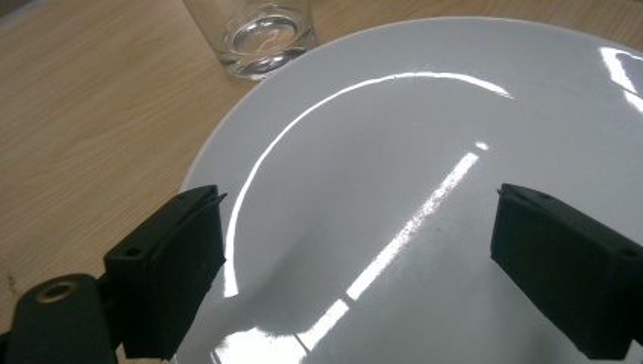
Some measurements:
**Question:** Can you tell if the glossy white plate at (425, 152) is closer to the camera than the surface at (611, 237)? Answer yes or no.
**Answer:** no

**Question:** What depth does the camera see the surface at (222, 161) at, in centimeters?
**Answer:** around 14.2 centimeters

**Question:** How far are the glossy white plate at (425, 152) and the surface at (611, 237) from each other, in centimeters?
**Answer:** around 8.0 centimeters

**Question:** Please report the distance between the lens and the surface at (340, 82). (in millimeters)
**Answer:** around 164 millimeters

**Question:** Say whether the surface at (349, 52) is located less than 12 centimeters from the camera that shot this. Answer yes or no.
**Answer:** no

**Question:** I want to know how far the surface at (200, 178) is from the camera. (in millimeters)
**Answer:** around 136 millimeters

